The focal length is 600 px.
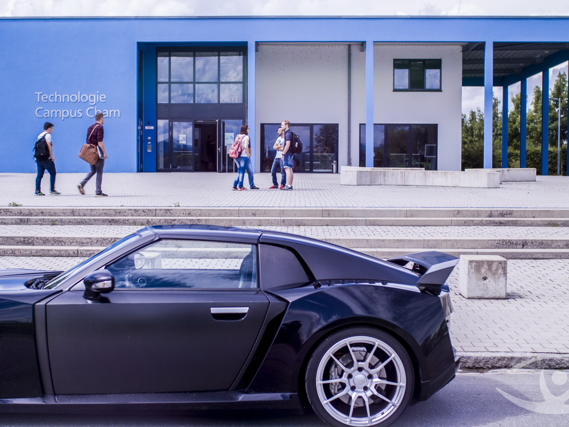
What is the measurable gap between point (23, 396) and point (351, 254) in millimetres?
2139

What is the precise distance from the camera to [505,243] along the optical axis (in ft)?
31.3

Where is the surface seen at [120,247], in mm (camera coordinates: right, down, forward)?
(-1012, 211, 3664)

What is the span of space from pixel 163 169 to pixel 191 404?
26698 millimetres

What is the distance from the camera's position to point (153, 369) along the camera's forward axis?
11.3 ft

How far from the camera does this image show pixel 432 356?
11.8ft

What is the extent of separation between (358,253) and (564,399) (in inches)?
69.8

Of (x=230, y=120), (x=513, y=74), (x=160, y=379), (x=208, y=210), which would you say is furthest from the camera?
(x=513, y=74)

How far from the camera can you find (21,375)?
3.37 meters

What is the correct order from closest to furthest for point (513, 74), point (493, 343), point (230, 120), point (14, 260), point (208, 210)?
1. point (493, 343)
2. point (14, 260)
3. point (208, 210)
4. point (230, 120)
5. point (513, 74)

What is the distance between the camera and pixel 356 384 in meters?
3.52

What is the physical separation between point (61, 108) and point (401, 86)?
1696 cm

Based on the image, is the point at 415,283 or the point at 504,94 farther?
the point at 504,94

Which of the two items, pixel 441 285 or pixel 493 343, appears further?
pixel 493 343

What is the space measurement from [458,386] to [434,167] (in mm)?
27768

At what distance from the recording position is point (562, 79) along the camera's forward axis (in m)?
60.9

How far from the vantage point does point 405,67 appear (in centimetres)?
3110

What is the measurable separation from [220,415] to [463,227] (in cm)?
818

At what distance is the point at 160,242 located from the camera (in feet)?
12.0

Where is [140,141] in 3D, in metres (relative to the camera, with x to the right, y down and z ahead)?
(-7.05, -3.52, 29.06)

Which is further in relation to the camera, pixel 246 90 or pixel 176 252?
pixel 246 90

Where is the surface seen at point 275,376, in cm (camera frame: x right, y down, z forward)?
(-6, 94, 346)

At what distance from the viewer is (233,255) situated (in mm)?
3746
